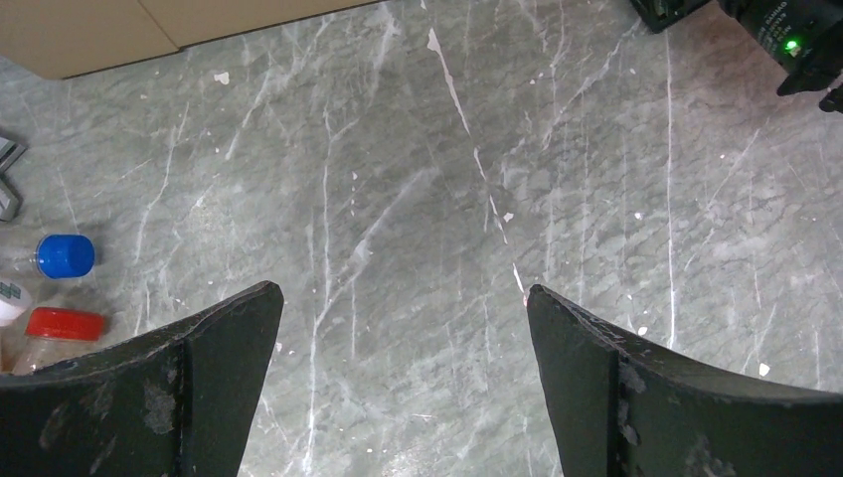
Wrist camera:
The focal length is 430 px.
> The blue-capped bottle stays still: does the gripper need to go right to line up with it?
No.
> Do your fingertips sit left of the red cap at pixel 60,323?
No.
> Does the gripper undershoot the red cap at pixel 60,323 with its fingertips when it advances 1 inch in its pointing direction?
Yes.
